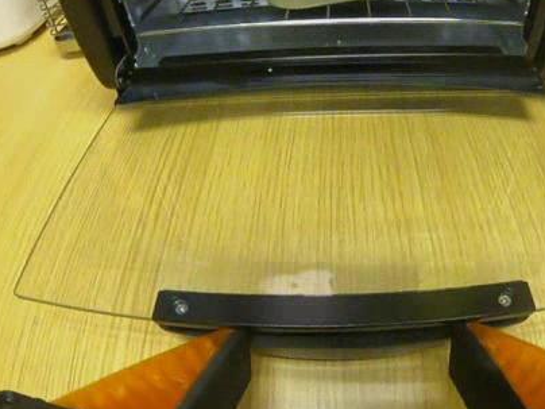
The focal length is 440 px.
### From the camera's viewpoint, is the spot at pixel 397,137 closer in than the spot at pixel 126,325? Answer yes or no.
no

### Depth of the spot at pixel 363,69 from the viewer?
I'd estimate 22.7 centimeters.

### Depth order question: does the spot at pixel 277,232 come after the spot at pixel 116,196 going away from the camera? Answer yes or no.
no

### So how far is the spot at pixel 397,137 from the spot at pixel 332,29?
Estimated: 8.4 centimeters.

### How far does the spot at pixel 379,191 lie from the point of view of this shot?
Estimated at 20.3 centimeters.

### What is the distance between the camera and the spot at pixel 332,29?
The spot at pixel 332,29 sits about 23.3 centimeters away.

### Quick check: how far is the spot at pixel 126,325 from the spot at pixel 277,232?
I'd say 8.5 centimeters.

